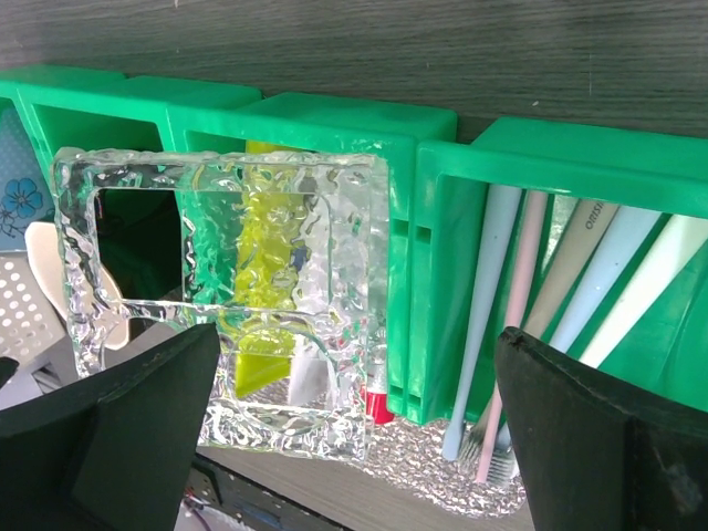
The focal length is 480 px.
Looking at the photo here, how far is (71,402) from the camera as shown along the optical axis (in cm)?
8.3

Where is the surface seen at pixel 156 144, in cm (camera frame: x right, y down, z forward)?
(-13.4, -8.2, 32.6)

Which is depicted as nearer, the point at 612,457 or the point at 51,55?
the point at 612,457

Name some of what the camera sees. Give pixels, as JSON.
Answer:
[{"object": "clear glass dish", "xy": [231, 288]}]

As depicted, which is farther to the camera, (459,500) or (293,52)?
(459,500)

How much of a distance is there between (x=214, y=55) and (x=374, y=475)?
1.172 feet

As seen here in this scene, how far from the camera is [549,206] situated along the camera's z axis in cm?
21.1

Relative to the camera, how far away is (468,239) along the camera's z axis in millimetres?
211

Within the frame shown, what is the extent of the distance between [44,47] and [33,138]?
0.12 m

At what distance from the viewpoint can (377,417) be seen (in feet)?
0.86

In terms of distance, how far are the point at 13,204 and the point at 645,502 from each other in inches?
14.58

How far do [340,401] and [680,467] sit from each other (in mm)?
175

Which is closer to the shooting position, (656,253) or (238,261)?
(656,253)

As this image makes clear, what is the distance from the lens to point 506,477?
0.25 m

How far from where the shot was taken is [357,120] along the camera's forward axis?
0.639 ft

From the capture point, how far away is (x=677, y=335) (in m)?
0.22

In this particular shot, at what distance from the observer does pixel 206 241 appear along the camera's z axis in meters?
0.24

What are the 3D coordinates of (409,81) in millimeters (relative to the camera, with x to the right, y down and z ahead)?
(27, -90, 234)
